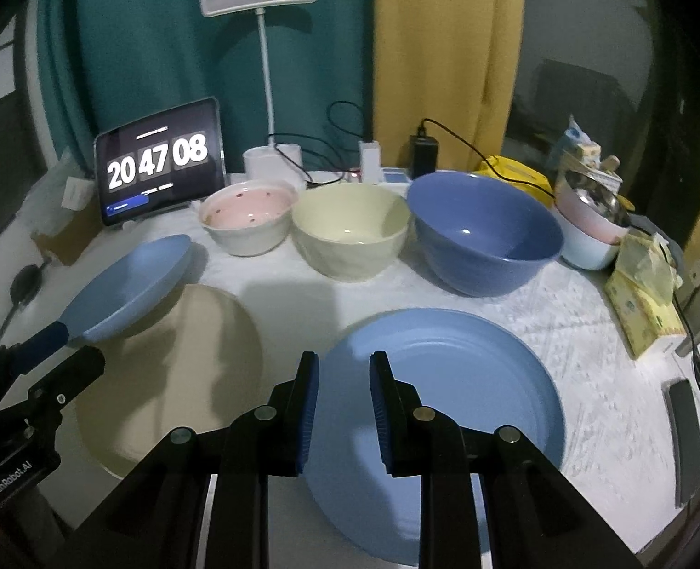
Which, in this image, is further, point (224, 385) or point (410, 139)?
point (410, 139)

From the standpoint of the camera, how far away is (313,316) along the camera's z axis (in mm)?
260

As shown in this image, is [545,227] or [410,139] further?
[410,139]

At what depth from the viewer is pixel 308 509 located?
0.141m

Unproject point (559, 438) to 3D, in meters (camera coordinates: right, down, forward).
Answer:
(0.152, 0.111, 0.140)

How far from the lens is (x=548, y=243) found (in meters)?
0.231

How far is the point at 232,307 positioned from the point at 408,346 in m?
0.155

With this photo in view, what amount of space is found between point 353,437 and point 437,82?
447 millimetres

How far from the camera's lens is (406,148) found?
1.386 ft

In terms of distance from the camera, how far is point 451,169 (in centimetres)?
45.0

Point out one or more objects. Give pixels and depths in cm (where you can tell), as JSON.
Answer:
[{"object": "counter", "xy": [300, 287], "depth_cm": 28.6}, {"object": "white textured cloth", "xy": [599, 361]}]

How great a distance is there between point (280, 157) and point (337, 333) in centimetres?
28.8

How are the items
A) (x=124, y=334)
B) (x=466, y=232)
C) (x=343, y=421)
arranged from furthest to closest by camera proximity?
1. (x=466, y=232)
2. (x=124, y=334)
3. (x=343, y=421)

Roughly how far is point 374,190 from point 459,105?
227 millimetres

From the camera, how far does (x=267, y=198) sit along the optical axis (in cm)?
35.1

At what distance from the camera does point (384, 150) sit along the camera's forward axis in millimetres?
428

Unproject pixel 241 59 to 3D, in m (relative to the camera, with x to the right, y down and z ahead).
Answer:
(-0.166, -0.350, 0.312)

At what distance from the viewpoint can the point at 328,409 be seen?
178mm
